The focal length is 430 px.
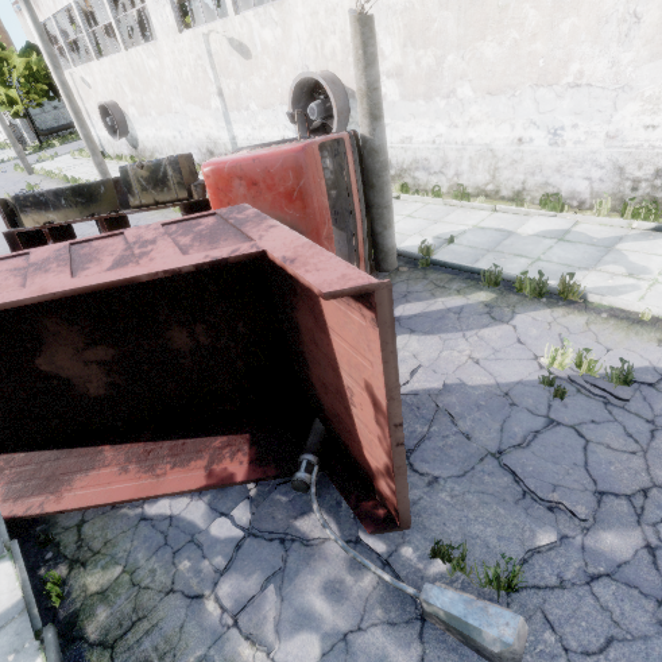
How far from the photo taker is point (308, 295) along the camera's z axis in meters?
4.24

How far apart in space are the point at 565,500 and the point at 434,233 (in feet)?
24.5

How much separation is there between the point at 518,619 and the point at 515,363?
12.9 feet

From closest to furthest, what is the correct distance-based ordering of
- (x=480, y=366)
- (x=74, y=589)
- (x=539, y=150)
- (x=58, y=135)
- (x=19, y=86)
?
(x=74, y=589) < (x=480, y=366) < (x=539, y=150) < (x=19, y=86) < (x=58, y=135)

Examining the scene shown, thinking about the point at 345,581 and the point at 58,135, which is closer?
the point at 345,581

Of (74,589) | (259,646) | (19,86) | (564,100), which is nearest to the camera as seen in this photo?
(259,646)

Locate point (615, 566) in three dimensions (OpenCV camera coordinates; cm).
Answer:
(271, 227, 416)

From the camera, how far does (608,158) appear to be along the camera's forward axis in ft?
32.6

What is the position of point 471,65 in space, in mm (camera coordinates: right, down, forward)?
(3308, -6293, 10958)

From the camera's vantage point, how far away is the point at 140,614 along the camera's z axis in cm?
434

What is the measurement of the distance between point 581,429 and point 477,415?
1.21m

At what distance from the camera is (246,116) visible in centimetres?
1774

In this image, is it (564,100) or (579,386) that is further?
(564,100)

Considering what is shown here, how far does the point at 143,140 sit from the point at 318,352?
25928mm

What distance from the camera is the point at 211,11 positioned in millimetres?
49456

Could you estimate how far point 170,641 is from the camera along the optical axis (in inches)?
161

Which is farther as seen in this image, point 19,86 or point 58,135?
point 58,135

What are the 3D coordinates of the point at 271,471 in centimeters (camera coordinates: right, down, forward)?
(-79, 186, 552)

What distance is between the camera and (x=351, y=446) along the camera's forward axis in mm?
5050

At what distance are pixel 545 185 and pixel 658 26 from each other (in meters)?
3.31

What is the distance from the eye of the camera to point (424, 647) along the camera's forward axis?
379cm

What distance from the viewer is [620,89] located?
30.3 feet

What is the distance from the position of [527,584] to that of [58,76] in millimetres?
22704
